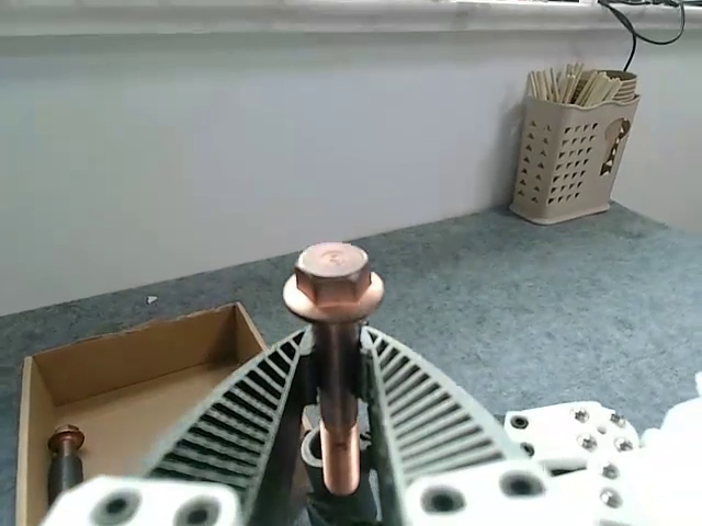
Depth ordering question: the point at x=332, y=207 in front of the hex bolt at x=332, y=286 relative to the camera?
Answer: No
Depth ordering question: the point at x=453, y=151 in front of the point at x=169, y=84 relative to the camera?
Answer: No
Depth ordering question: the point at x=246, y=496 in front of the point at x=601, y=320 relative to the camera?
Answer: Yes
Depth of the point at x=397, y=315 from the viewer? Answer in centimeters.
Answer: About 48.0 centimeters
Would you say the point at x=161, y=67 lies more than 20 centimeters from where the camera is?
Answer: Yes
